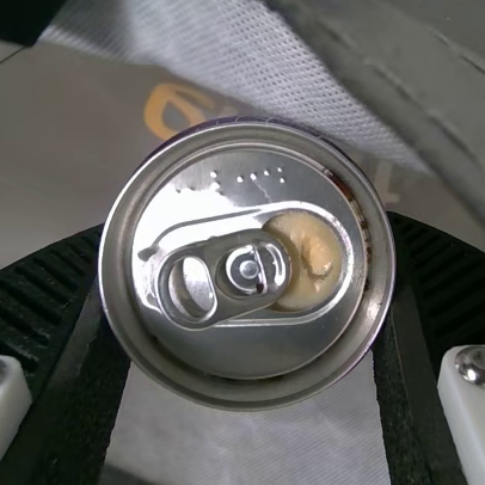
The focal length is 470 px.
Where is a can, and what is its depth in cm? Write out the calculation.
Pixel: (246, 251)
Edges: (182, 394), (312, 134)
Span in the image = sqrt((312 - 182)^2 + (394 - 134)^2) = 291 px
Physical span ≈ 5.4 cm
Distance from the camera = focal length * physical span / span in the image = 470 * 5.4 / 291 = 8.7 cm
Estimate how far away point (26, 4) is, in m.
0.09
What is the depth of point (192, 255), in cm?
8.5
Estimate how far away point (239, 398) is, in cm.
8.7
